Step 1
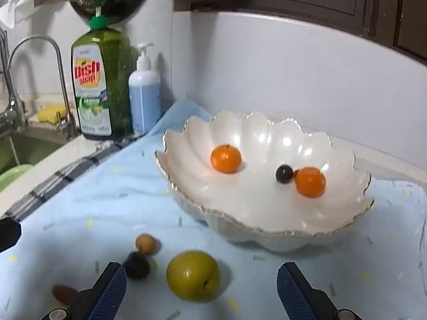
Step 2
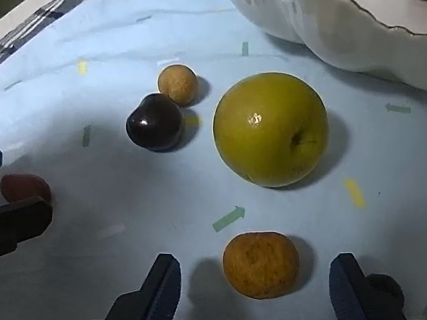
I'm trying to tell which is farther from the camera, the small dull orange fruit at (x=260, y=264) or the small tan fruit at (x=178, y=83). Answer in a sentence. Of the pair the small dull orange fruit at (x=260, y=264) and the small tan fruit at (x=178, y=83), the one farther out is the small tan fruit.
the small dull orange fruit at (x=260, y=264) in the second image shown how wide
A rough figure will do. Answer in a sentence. Measured across, the small dull orange fruit at (x=260, y=264) in the second image shown comes to 3cm.
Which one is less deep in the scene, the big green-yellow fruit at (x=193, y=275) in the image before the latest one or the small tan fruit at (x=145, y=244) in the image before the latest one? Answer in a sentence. Of the small tan fruit at (x=145, y=244) in the image before the latest one and the big green-yellow fruit at (x=193, y=275) in the image before the latest one, the one nearer the lens is the big green-yellow fruit.
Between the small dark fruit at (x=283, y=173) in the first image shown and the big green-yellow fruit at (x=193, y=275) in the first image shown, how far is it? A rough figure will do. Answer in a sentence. The big green-yellow fruit at (x=193, y=275) in the first image shown and the small dark fruit at (x=283, y=173) in the first image shown are 22cm apart.
